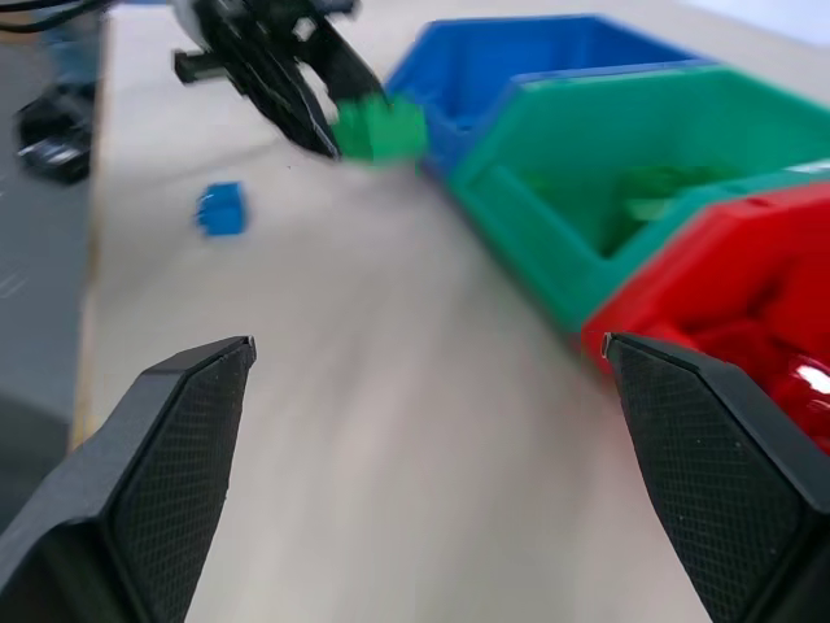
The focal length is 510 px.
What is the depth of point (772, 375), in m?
0.19
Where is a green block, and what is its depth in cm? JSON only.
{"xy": [379, 130], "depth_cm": 22.7}
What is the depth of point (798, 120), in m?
0.26
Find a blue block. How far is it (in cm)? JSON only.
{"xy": [223, 208], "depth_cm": 27.8}
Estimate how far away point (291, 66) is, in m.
0.23
